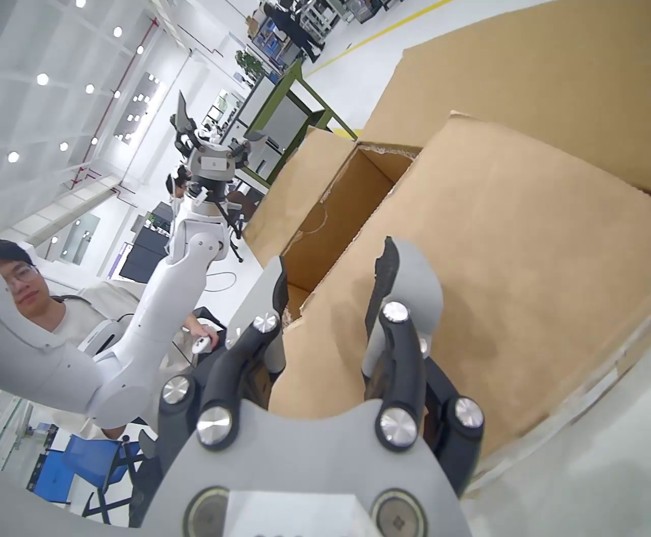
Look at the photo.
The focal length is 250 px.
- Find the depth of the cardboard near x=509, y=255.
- 0.126 m
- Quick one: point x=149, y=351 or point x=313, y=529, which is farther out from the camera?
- point x=149, y=351
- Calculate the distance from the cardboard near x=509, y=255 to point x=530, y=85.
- 0.115 m
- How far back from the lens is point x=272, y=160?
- 1.932 m
